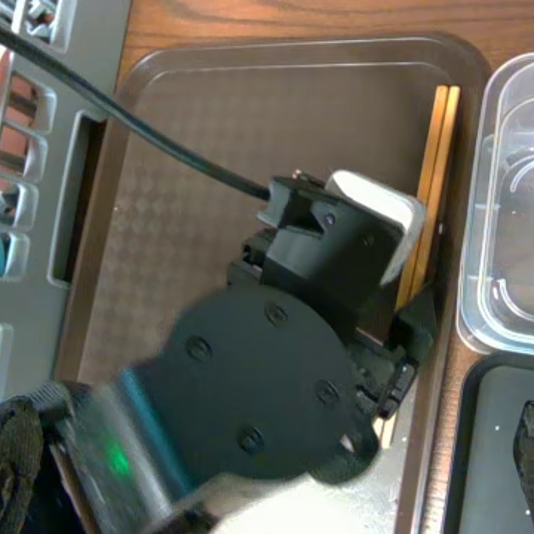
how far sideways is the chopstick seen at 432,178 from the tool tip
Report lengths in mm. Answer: 103 millimetres right.
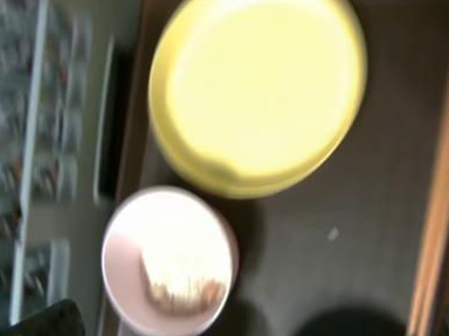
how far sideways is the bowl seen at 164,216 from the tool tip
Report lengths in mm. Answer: 82 millimetres left.
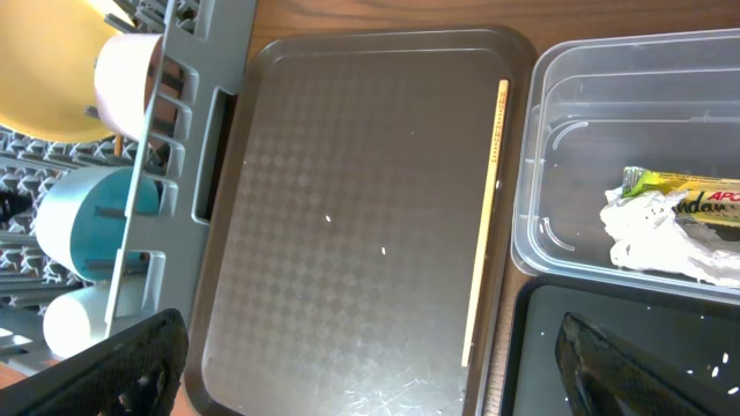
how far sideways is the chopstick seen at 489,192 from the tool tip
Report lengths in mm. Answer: 100 millimetres right.
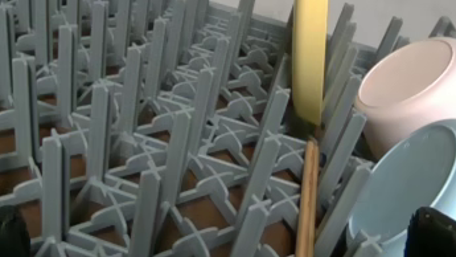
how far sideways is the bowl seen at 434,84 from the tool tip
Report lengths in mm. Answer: 160 millimetres right.
